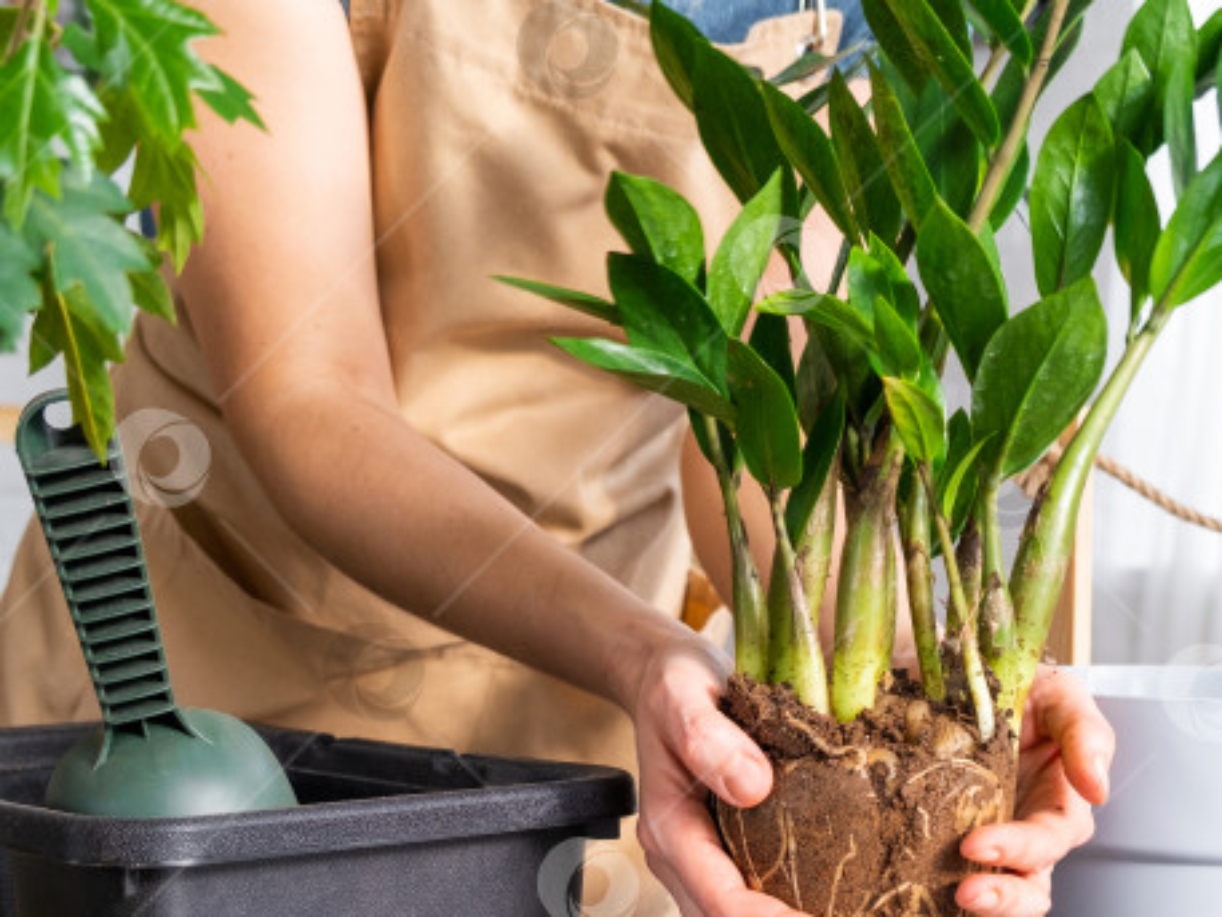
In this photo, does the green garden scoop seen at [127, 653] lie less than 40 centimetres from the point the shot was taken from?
no

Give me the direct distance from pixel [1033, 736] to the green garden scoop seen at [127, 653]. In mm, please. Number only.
360

